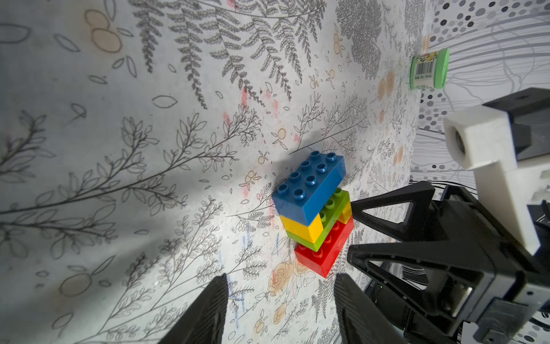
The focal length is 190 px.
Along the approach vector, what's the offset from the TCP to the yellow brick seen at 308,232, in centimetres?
approx. 5.1 cm
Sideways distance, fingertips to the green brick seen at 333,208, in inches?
1.9 in to the right
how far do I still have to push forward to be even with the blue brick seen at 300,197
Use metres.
approx. 0.056 m
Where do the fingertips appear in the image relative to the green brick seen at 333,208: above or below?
below
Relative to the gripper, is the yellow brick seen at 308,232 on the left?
nope
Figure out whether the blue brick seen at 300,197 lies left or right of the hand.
right
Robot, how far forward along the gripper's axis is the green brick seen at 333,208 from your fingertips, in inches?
approx. 3.1 in
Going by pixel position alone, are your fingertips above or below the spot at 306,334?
above
